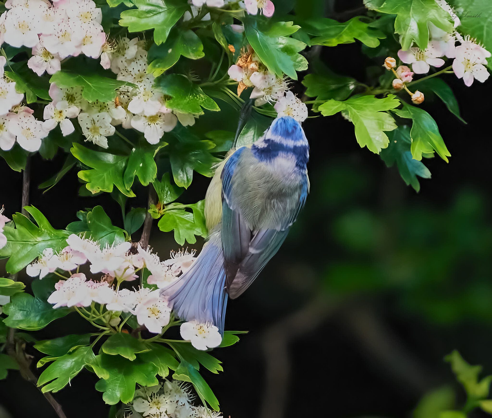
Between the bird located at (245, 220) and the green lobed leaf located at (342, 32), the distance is 10.5 centimetres.
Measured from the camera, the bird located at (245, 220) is 35.3 centimetres away.
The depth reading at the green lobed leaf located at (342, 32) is 36.5 centimetres.
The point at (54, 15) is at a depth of 32.7 centimetres.
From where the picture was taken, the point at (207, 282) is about 34.8 centimetres away.
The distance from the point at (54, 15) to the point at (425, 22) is 17.1 centimetres.
